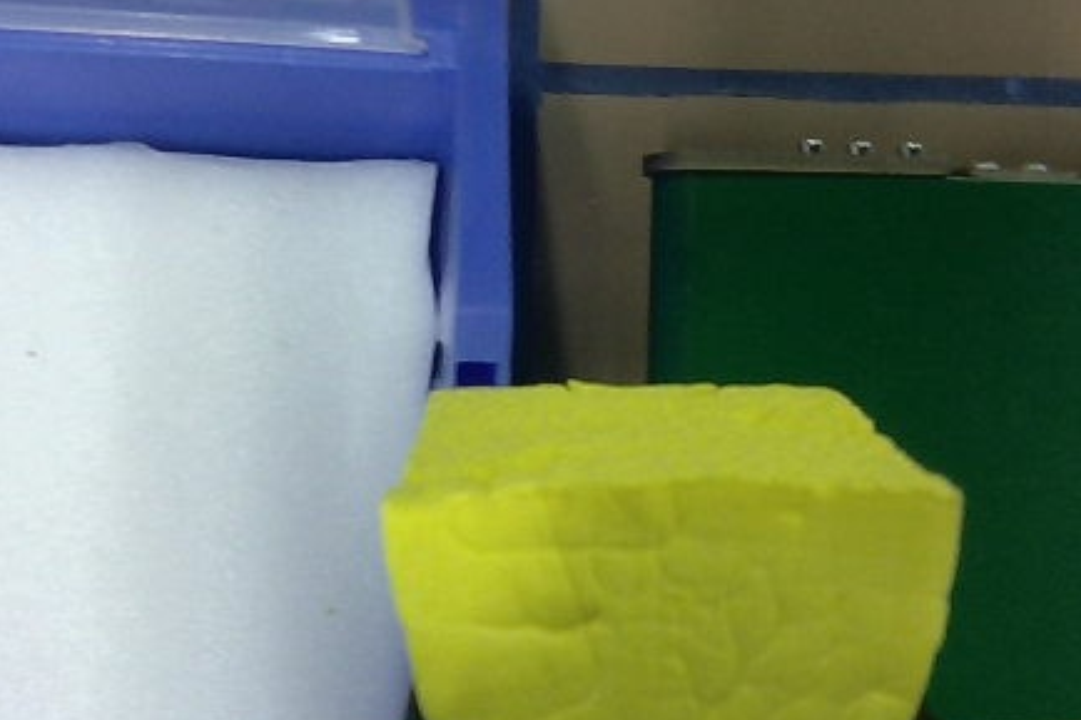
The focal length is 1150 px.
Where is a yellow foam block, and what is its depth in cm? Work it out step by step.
Position in the image: (673, 594)
Endpoints: (407, 626), (942, 626)
Apparent span = 942 - 407 = 535 px
Real span ≈ 5.7 cm
Distance = focal length × real span / apparent span = 1150 × 5.7 / 535 = 12.3 cm
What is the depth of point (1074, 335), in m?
0.324
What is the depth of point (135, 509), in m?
0.329
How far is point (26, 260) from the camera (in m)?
0.328
